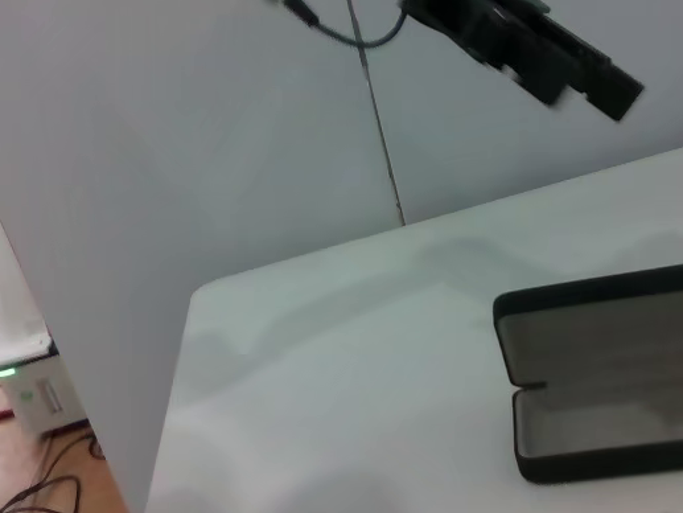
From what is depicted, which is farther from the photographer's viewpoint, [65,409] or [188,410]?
[65,409]

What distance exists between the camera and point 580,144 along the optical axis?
82.3 centimetres

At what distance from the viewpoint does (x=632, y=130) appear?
32.22 inches

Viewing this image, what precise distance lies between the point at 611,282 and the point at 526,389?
9.6 centimetres

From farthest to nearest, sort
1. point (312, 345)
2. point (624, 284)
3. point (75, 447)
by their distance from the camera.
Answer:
point (75, 447) → point (312, 345) → point (624, 284)

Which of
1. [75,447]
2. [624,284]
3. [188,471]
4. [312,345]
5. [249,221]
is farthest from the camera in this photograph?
[75,447]

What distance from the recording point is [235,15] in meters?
0.77

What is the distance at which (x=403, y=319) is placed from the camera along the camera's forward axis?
23.62 inches

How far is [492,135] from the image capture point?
0.82 meters

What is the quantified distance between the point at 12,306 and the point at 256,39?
1629 mm

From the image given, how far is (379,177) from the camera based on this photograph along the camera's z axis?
82.8 centimetres

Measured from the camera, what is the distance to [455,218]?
787 millimetres

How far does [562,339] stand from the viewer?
1.338 ft

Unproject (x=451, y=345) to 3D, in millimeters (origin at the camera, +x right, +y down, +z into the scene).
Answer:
(74, 61, 541)

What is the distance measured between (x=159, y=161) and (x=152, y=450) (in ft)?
1.12

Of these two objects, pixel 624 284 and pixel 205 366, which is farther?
pixel 205 366

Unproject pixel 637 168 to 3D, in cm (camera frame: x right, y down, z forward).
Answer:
(29.8, -8.9, 80.1)

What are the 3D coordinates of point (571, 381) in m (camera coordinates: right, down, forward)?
(0.124, 0.067, 0.430)

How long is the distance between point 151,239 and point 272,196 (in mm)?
135

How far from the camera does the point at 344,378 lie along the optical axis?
537 millimetres

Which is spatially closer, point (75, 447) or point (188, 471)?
point (188, 471)

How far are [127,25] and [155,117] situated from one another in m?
0.09

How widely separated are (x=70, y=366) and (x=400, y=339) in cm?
47.2
